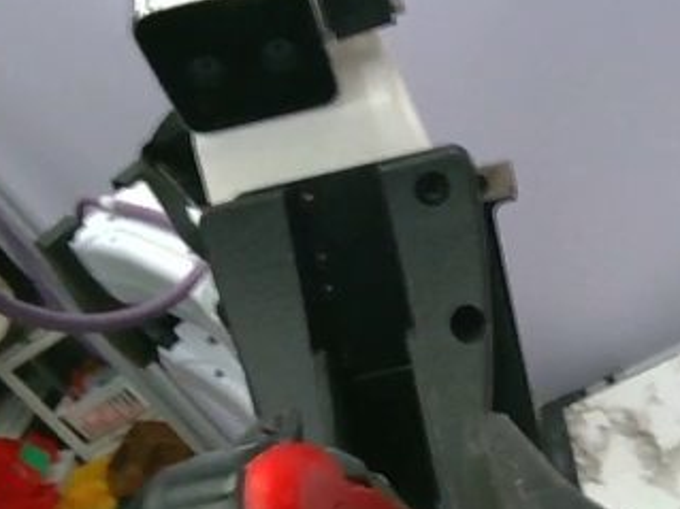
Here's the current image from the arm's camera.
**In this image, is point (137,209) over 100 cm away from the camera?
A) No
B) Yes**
A

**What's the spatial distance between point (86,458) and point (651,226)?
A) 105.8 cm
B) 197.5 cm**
B

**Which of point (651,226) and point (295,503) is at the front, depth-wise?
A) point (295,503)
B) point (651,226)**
A

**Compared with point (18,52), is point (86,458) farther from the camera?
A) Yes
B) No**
A

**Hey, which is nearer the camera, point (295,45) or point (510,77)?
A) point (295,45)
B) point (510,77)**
A

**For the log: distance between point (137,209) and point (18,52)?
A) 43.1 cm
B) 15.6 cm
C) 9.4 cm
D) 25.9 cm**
D

